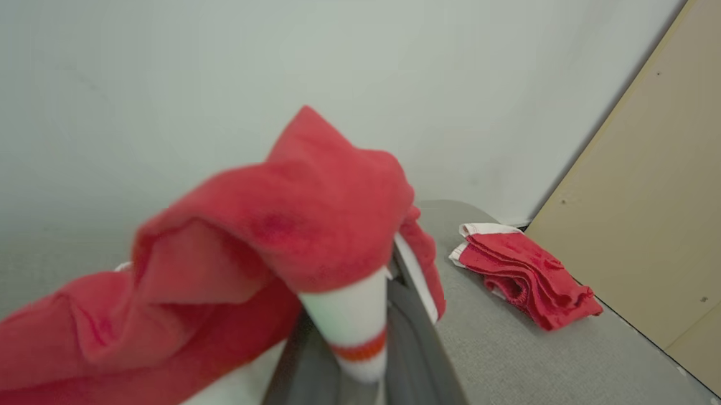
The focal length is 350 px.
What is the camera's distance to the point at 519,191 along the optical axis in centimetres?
120.2

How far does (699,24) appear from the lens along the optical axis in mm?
929

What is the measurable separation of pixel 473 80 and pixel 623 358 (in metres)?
0.578

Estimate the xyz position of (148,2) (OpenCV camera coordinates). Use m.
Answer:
(-0.235, -0.223, 0.379)

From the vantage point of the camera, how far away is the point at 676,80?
3.216 feet

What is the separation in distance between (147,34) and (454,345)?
1.553 ft

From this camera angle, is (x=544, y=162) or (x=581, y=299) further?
(x=544, y=162)

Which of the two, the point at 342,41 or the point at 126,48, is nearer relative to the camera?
the point at 126,48

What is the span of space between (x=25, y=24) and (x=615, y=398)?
703 millimetres

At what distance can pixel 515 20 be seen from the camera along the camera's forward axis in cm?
73.5

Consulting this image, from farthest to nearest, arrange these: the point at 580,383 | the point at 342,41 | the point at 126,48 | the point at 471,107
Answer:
the point at 471,107 → the point at 342,41 → the point at 126,48 → the point at 580,383

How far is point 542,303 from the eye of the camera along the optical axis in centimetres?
38.6

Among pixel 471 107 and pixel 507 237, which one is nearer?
pixel 507 237

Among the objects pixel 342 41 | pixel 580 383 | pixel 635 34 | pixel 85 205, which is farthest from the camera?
pixel 635 34

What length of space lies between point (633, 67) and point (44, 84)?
1.556 metres

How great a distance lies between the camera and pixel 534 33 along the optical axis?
79.5 cm

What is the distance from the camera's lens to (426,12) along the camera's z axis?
1.974ft

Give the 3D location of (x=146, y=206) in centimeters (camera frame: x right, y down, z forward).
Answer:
(-31.0, 0.6, 49.9)

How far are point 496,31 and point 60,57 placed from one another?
2.397 ft

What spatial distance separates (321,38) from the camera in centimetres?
52.0

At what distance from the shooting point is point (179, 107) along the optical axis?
17.97 inches

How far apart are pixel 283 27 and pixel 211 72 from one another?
0.117m

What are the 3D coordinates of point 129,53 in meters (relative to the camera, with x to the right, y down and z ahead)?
(-0.266, -0.173, 0.393)
